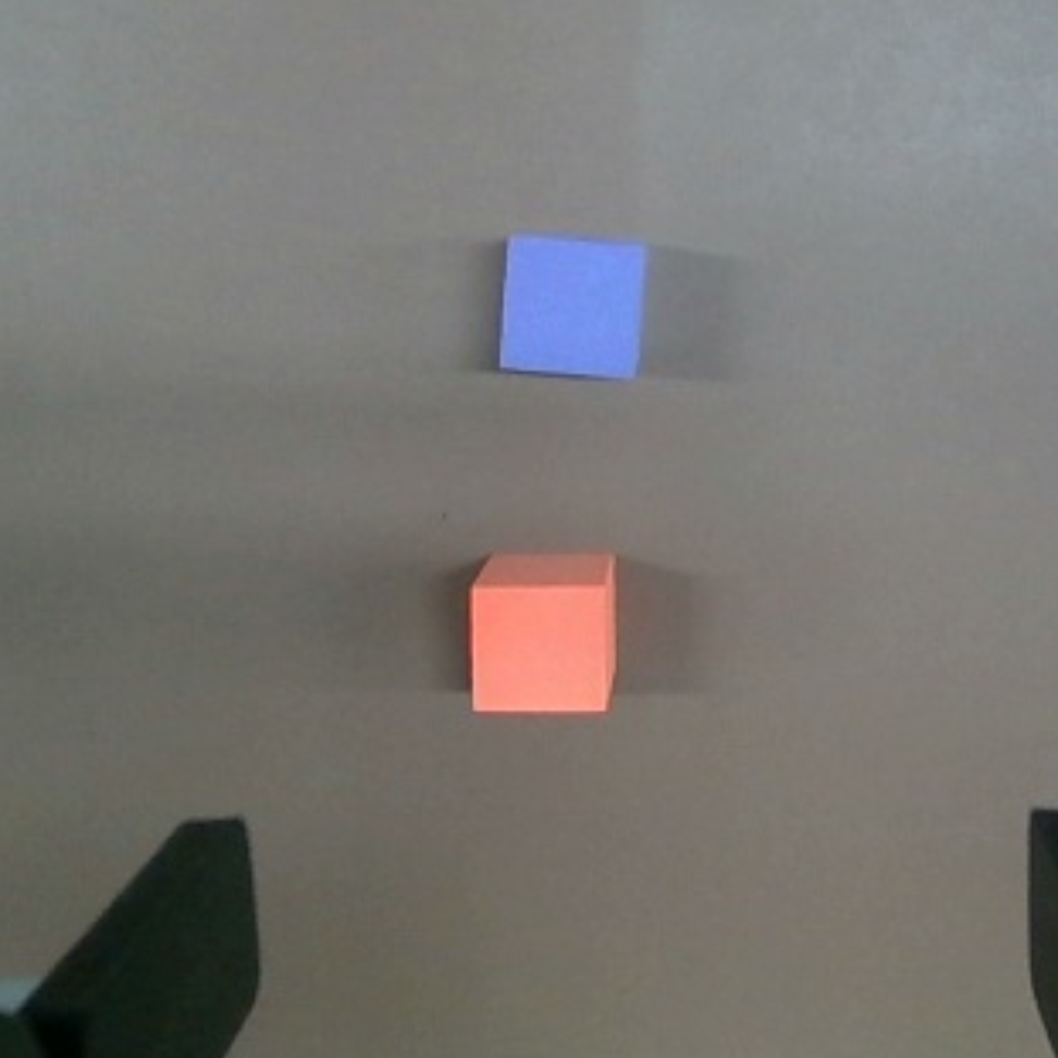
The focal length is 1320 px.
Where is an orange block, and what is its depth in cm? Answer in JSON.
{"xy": [542, 607], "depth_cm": 61.1}
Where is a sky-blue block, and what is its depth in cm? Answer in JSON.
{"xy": [573, 290], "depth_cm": 59.0}
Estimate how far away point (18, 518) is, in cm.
66.4
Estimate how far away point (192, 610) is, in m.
0.671
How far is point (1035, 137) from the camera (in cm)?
64.5
